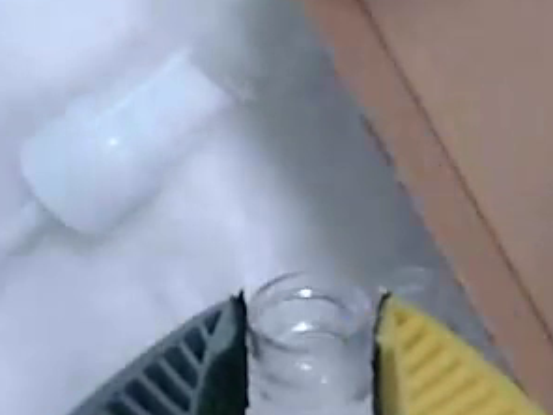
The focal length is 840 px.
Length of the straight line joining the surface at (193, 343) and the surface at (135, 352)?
~0.070 m
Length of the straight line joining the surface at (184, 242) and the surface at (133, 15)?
~0.049 m
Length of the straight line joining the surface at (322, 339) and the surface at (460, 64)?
~0.064 m
